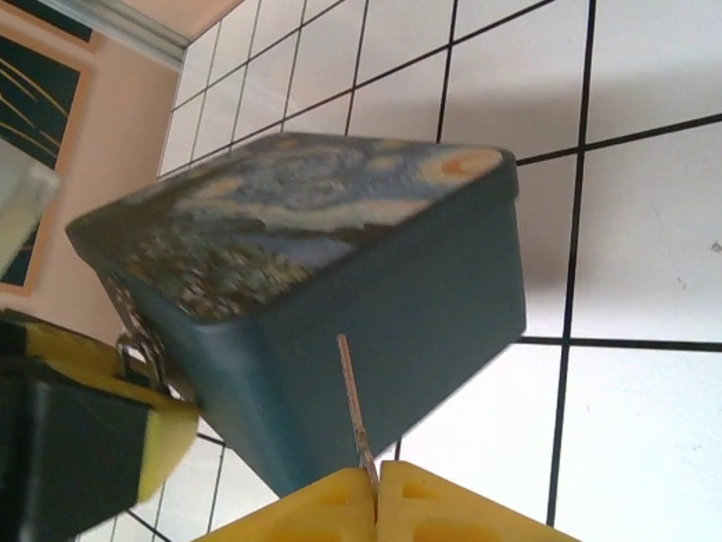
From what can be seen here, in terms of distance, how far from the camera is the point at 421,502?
0.074 m

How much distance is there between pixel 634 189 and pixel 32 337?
0.264 meters

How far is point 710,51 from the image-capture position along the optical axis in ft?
0.813

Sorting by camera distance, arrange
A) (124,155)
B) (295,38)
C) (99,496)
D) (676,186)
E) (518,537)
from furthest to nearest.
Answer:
(124,155), (295,38), (676,186), (99,496), (518,537)

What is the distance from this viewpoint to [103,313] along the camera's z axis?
2.407 feet

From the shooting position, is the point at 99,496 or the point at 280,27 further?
the point at 280,27

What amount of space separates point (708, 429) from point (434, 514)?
190 mm

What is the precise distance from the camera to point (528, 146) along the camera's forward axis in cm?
30.9

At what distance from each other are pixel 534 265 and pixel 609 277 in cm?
4.1

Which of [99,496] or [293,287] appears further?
[99,496]

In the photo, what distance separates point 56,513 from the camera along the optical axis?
16.4cm

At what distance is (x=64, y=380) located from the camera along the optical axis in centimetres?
16.4

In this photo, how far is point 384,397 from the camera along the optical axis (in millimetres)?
179

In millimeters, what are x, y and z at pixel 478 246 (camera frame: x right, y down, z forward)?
(40, -8, 187)

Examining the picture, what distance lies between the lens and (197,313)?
145mm

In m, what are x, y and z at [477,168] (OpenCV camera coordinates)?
(0.039, -0.034, 0.185)

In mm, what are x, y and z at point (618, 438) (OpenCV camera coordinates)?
(112, 73, 233)

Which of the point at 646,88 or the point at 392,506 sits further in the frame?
the point at 646,88

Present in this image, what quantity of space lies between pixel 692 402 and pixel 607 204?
0.325ft

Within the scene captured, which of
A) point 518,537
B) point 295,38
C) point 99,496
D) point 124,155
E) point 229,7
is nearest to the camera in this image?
point 518,537

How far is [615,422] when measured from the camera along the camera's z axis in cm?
23.5

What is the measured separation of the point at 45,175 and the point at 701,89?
0.266m
